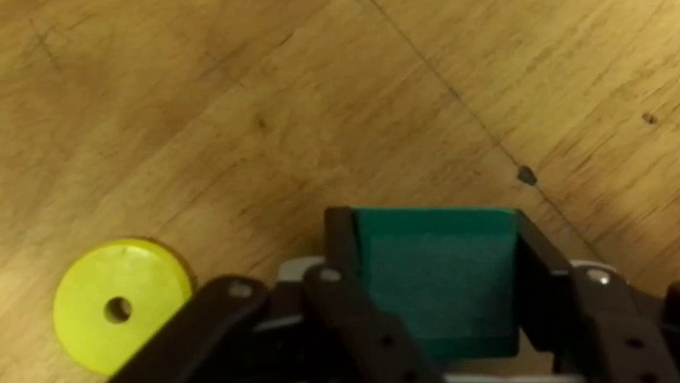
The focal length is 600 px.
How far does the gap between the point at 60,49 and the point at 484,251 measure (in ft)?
0.43

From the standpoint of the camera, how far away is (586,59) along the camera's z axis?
0.599 ft

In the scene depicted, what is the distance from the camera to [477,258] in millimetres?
149

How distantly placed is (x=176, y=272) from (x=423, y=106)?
0.280 ft

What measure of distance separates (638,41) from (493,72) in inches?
1.83

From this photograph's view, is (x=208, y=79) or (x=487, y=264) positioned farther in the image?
(x=208, y=79)

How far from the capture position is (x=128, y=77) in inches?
6.67

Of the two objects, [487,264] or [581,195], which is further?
[581,195]

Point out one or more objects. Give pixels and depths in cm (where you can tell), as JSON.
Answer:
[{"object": "green square", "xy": [439, 283], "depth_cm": 14.8}, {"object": "yellow ring", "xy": [121, 306]}]

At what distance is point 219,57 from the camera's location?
172 millimetres

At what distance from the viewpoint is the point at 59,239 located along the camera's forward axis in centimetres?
16.7

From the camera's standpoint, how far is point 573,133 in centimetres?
18.2

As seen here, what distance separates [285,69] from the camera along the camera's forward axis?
17.4 cm

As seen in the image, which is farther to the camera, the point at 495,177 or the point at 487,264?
the point at 495,177

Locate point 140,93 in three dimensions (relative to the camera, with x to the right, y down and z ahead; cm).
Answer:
(-5.8, -2.8, 17.0)

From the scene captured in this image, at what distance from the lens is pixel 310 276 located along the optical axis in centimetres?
12.6

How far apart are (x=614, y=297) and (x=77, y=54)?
0.15 m

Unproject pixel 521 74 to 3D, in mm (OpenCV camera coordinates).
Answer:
(55, -35, 181)
